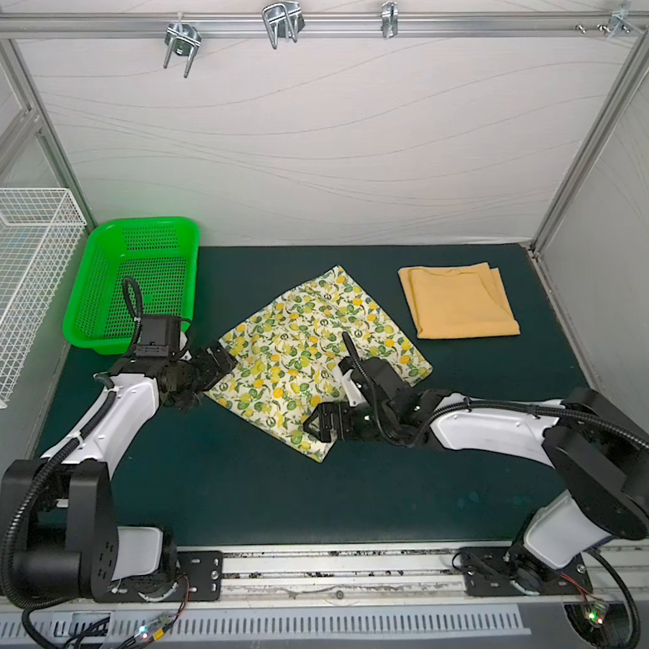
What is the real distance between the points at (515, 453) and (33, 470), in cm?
52.0
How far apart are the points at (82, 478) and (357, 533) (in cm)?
53.9
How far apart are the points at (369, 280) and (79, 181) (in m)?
0.743
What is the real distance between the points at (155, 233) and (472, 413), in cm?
89.0
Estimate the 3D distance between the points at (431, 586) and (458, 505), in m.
0.144
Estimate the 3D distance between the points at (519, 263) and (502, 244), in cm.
6.7
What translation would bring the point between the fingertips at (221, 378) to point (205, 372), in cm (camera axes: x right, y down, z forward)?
-1.0, -3.0, -10.0
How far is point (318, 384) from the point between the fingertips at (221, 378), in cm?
20.1
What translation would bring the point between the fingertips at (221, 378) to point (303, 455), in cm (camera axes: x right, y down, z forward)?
15.8, 14.3, -1.9
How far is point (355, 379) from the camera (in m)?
0.728
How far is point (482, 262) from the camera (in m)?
1.175
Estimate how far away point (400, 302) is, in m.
1.130
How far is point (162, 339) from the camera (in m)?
0.704
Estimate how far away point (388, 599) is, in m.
0.736
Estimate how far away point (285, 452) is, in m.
0.890
